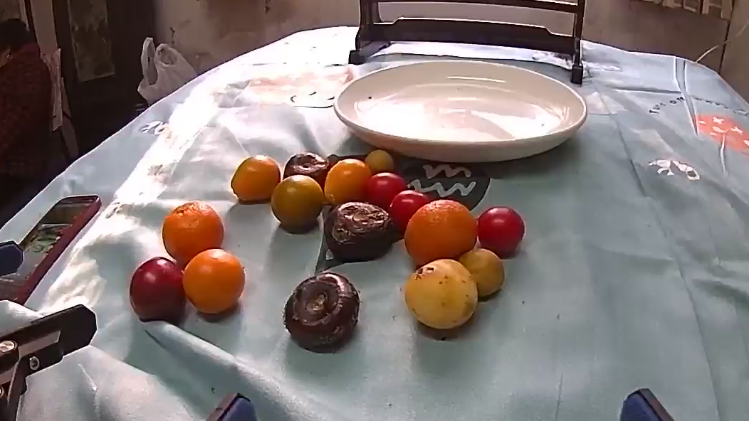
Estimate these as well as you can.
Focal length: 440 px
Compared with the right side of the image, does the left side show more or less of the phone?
more
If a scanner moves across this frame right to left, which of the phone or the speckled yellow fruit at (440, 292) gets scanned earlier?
the speckled yellow fruit
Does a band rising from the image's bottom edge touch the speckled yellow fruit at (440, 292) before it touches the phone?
yes
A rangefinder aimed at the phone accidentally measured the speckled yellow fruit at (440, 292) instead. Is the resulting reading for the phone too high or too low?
too low
